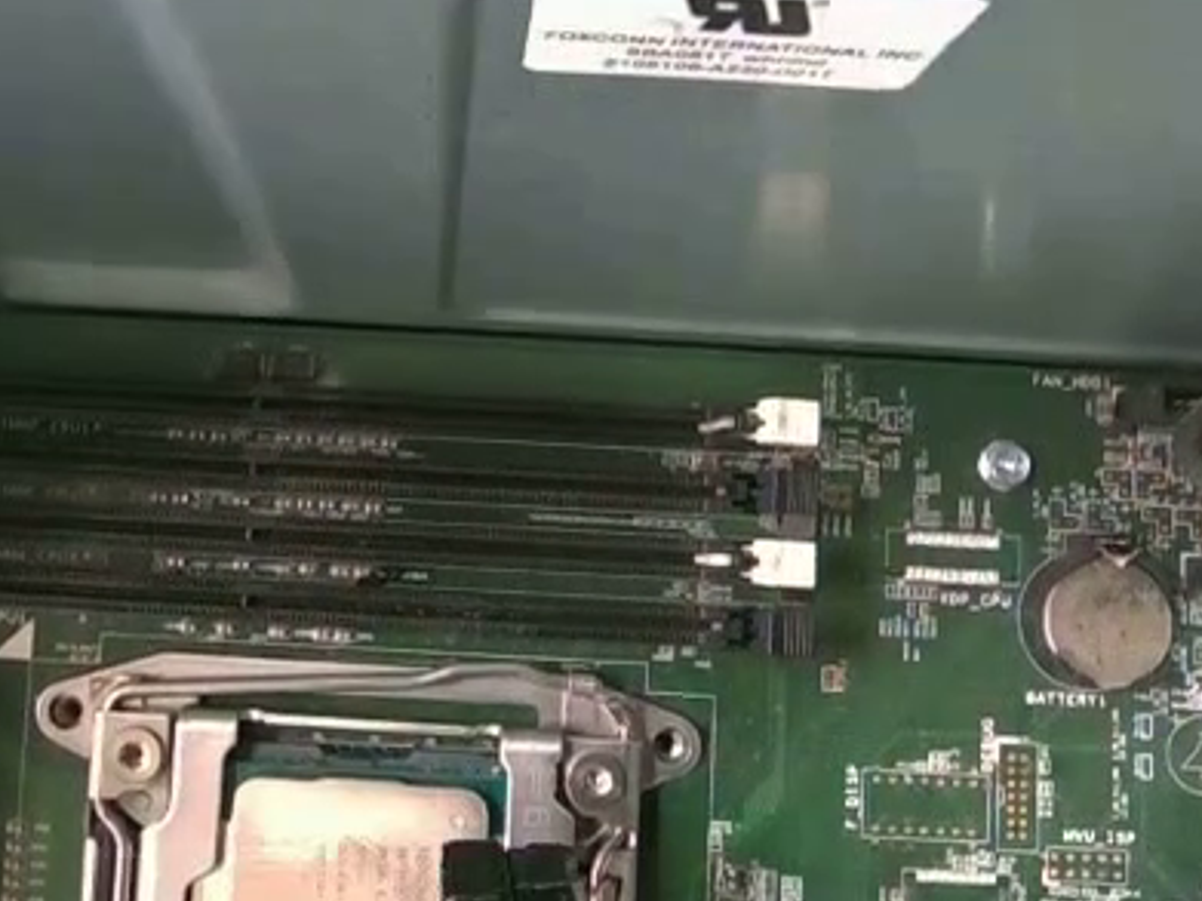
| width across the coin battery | 0.02 m |
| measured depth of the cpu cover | 0.18 m |
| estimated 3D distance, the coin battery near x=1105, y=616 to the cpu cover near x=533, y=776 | 0.09 m |
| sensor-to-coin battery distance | 0.19 m |
